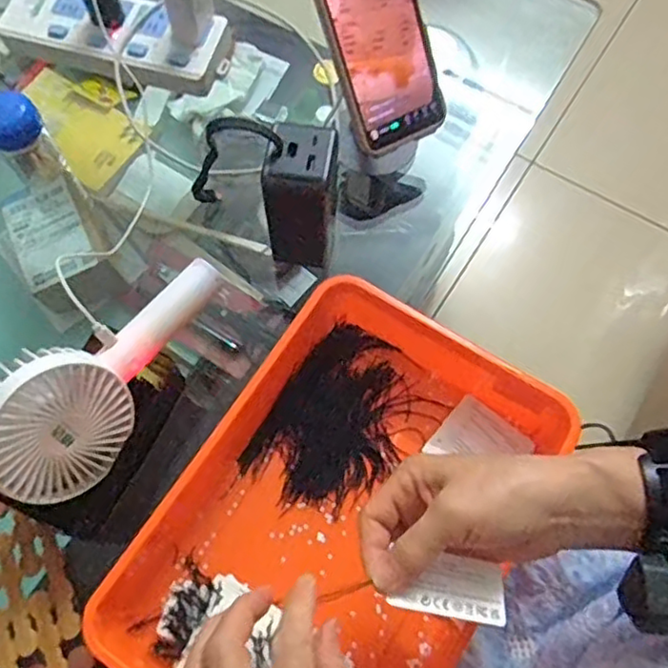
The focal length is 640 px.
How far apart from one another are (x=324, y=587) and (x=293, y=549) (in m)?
0.036

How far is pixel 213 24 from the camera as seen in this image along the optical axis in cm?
63.8

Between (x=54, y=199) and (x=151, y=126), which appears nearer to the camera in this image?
(x=54, y=199)

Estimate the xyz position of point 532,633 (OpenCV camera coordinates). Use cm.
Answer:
(14.5, 21.9, 47.4)

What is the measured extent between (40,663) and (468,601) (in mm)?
316

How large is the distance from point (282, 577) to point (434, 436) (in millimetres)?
156

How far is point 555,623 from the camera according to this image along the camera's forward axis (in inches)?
18.56

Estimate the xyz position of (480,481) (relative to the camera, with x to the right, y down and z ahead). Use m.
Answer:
(0.076, 0.077, 0.337)

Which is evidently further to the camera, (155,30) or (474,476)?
(155,30)

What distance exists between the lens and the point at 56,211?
69.3cm

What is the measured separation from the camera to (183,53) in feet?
2.037

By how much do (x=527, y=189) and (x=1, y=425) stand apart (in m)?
1.093

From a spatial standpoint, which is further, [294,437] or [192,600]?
[294,437]

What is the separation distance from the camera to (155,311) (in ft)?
1.493

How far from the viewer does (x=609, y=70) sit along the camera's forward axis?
1275mm

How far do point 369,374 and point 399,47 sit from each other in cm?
26.4

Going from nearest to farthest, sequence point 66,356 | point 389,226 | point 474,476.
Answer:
1. point 474,476
2. point 66,356
3. point 389,226

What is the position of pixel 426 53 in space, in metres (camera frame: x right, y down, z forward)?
(0.075, -0.228, 0.534)

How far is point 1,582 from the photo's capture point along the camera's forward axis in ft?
1.536

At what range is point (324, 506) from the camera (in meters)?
0.491

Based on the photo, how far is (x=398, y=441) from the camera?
0.507 metres

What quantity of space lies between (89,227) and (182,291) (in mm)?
284

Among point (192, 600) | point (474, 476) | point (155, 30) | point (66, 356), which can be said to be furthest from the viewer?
point (155, 30)
